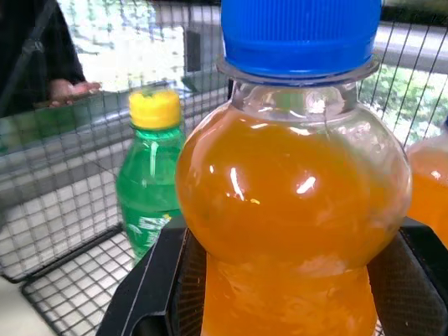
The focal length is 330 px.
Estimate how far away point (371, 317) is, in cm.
9.1
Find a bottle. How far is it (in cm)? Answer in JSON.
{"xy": [295, 179], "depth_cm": 6.4}
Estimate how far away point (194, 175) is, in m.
0.07
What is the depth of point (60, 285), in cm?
27.2
